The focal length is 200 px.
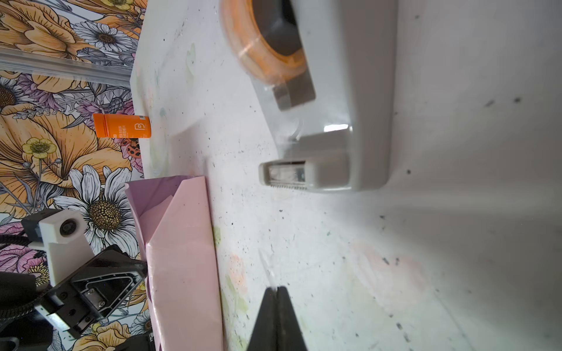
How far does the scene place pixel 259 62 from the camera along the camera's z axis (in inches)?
3.02

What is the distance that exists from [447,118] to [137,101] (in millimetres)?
757

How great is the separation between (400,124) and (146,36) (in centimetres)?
53.1

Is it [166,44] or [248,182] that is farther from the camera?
[166,44]

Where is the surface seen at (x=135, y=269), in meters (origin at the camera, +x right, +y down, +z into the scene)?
(-0.177, 0.099, 0.248)

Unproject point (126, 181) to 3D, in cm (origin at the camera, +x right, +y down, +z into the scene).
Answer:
(-56.4, -1.6, 73.9)

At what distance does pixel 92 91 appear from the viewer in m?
0.671

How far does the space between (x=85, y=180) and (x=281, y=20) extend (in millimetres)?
878

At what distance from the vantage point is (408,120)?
3.27 inches

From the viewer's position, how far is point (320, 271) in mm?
134

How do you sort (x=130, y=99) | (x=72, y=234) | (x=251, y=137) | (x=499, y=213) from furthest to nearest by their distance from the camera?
1. (x=130, y=99)
2. (x=72, y=234)
3. (x=251, y=137)
4. (x=499, y=213)

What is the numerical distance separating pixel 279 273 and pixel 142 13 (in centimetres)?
61.6

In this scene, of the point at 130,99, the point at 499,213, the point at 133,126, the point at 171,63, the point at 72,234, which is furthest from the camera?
the point at 130,99

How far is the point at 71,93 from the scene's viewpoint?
0.638 meters

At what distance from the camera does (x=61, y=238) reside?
0.237 meters

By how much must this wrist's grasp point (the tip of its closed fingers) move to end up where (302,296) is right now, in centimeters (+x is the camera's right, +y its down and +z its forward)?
(2.2, 2.9, 5.7)

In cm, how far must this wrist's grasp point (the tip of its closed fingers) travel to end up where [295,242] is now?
5.8

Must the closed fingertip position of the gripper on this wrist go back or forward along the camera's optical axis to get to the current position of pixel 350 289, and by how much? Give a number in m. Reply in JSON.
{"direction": "forward", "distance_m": 0.024}

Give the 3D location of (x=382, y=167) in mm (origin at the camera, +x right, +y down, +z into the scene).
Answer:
(48, -8, 88)

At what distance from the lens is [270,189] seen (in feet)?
0.536

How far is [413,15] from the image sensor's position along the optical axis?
77 millimetres

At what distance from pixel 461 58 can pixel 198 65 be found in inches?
9.93

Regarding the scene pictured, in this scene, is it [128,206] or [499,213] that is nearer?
[499,213]

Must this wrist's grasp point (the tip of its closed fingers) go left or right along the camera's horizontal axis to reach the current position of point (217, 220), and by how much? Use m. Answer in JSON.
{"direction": "left", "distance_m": 0.075}

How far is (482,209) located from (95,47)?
86.2 cm

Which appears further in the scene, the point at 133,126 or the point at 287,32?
the point at 133,126

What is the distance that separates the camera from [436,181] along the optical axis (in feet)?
0.261
